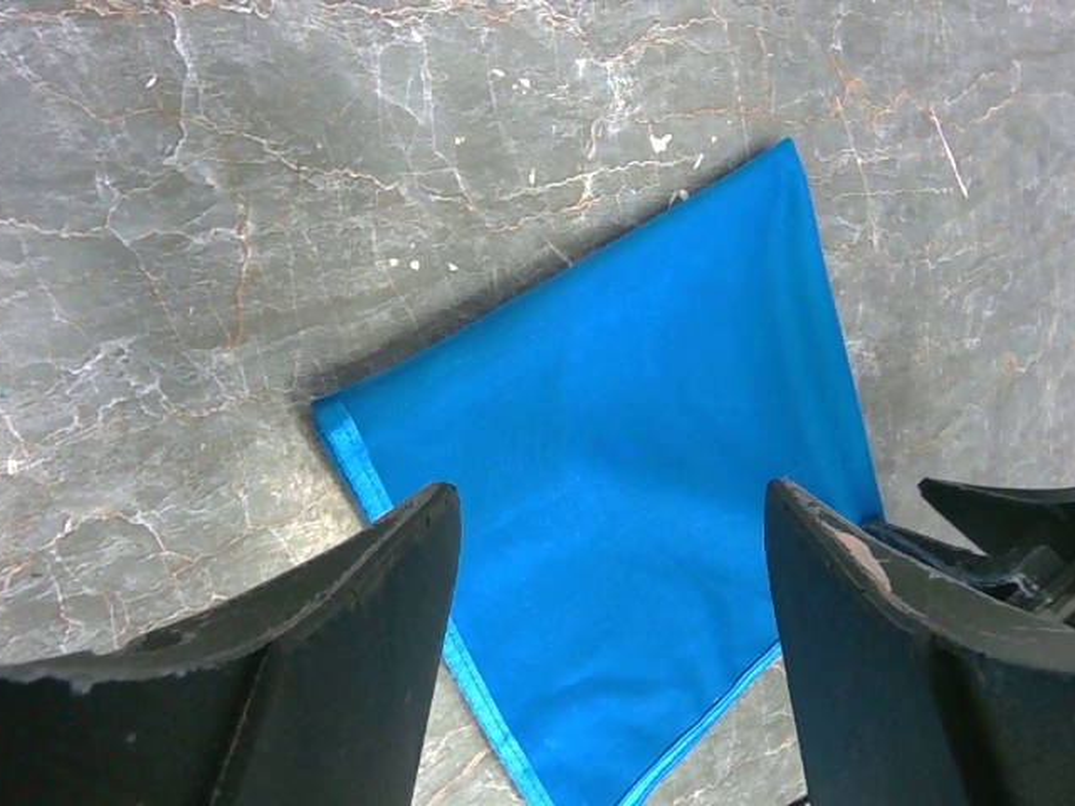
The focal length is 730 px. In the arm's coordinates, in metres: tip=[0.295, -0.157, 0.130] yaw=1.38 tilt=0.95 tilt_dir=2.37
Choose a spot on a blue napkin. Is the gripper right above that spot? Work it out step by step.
Blue napkin: at (613, 410)
Going straight down, the gripper lands at: (403, 428)
Gap right in the picture ≈ 0.089 m
Gap up in the picture ≈ -0.003 m
Picture right, in the arm's axes = (cos(yaw), sin(yaw)) = (cos(1.38), sin(1.38)) = (0.190, 0.982)
Picture up, in the arm's axes = (-sin(yaw), cos(yaw)) = (-0.982, 0.190)
Move = gap right × picture right + gap up × picture up = 0.089 × (0.190, 0.982) + (-0.003) × (-0.982, 0.190) = (0.020, 0.087) m
Goal = tip + move = (0.295, -0.157) + (0.020, 0.087) = (0.315, -0.070) m
Distance to move = √(0.020² + 0.087²) = 0.089 m
Lined up (within 0.02 m)? 0.089 ≥ 0.02, so no
